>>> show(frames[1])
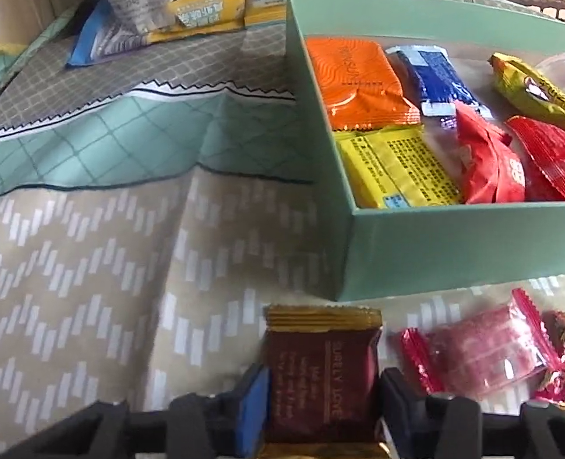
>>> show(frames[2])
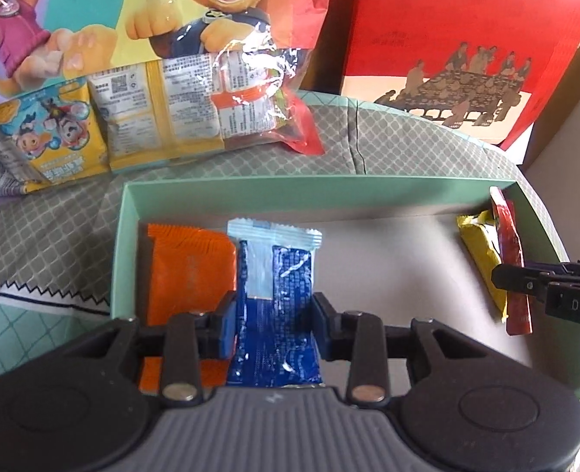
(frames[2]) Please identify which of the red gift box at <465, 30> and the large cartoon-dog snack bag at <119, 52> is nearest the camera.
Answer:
Comparing how far the red gift box at <465, 30> and the large cartoon-dog snack bag at <119, 52> are from the camera, the nearer is the large cartoon-dog snack bag.
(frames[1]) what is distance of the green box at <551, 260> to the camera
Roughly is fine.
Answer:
As far as I can tell, the green box at <551, 260> is 18 centimeters from the camera.
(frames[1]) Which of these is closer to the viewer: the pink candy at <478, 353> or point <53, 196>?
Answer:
Of the pink candy at <478, 353> and point <53, 196>, the one in front from the camera's view is the pink candy at <478, 353>.
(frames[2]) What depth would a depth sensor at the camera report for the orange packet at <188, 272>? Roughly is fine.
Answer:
The depth of the orange packet at <188, 272> is 20 centimeters.
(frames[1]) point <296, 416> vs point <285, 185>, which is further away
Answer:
In terms of distance to the camera, between point <296, 416> and point <285, 185> the larger belongs to point <285, 185>.
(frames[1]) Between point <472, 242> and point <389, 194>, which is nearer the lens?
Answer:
In the depth comparison of point <389, 194> and point <472, 242>, the closer one is point <472, 242>.
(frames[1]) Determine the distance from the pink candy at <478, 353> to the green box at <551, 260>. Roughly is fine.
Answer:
The pink candy at <478, 353> and the green box at <551, 260> sit about 7 centimeters from each other.
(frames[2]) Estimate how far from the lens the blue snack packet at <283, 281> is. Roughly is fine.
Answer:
From the lens, the blue snack packet at <283, 281> is about 15 centimeters away.
